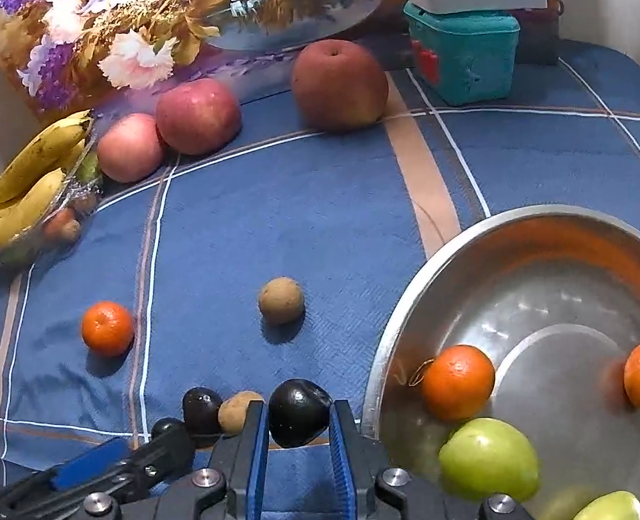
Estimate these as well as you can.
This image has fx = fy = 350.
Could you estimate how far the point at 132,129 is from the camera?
28.2 centimetres
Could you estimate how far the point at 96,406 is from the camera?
20.1 centimetres
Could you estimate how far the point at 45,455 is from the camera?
18.6 centimetres
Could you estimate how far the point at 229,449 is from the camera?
8.6 centimetres
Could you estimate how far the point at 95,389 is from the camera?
20.7 centimetres
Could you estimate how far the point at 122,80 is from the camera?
29.2 centimetres
